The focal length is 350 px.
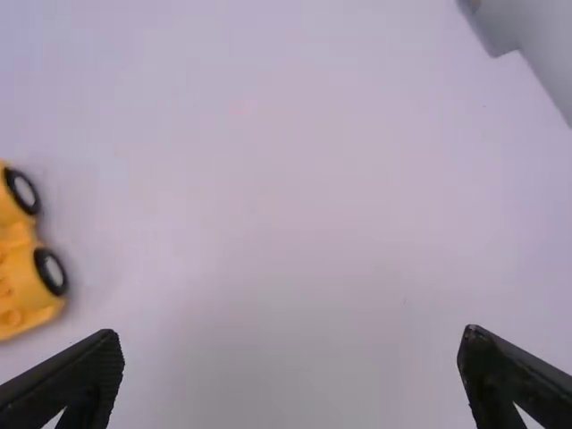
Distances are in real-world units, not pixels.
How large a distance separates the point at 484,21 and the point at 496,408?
37.7 centimetres

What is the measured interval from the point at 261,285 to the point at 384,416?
10.9 centimetres

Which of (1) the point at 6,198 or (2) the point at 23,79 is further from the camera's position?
(2) the point at 23,79

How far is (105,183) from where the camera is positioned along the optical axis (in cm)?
21.3

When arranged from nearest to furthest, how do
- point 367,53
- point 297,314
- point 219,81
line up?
point 297,314 < point 219,81 < point 367,53

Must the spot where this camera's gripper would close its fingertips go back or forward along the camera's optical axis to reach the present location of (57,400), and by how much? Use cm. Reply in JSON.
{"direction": "back", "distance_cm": 2.5}

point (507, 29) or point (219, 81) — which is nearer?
point (219, 81)

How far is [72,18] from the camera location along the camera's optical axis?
0.234 meters

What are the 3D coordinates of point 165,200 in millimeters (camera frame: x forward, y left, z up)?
(218, 75, 11)

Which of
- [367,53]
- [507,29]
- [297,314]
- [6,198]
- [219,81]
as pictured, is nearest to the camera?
[6,198]

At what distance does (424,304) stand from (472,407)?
0.493 ft

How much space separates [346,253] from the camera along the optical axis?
0.759 ft

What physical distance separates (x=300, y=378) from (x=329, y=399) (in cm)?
2.2

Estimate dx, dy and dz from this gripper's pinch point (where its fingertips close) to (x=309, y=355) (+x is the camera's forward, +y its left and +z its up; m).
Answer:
(0.117, -0.013, -0.048)

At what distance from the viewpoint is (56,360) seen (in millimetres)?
73

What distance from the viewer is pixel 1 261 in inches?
6.82

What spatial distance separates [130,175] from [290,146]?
0.347ft

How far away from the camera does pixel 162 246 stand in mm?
211

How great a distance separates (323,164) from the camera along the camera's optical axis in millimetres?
243

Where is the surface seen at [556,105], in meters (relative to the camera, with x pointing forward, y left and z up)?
(0.313, -0.243, 0.102)

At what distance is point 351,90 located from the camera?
0.859ft

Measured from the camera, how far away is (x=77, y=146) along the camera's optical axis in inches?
8.48

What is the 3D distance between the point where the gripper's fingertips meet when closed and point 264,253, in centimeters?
12.8

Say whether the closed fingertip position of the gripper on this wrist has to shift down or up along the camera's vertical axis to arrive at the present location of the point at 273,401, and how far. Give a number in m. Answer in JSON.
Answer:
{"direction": "down", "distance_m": 0.072}

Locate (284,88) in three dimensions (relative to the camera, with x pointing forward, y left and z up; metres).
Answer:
(0.251, 0.002, 0.093)

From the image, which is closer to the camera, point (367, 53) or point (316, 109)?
point (316, 109)

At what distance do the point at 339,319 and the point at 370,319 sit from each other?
21mm
